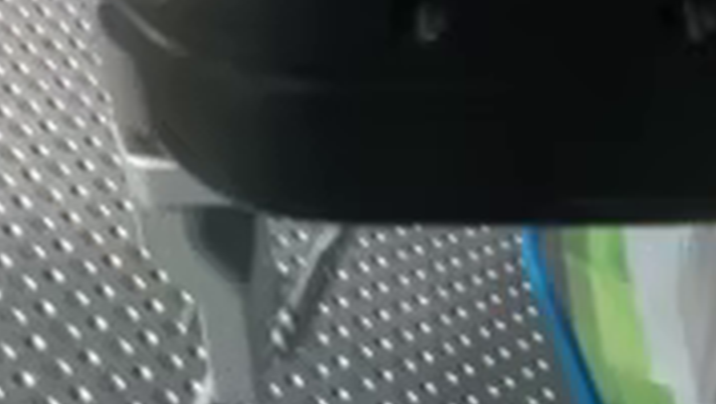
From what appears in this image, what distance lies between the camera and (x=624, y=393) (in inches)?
22.48

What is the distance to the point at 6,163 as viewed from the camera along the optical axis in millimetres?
528

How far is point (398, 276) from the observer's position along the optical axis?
0.576 metres

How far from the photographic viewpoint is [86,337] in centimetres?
46.2

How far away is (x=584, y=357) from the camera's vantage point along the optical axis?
583 mm

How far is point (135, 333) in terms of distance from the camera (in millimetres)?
475

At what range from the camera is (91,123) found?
57.8cm

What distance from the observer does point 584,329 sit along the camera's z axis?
23.74 inches

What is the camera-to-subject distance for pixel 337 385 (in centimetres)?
49.7
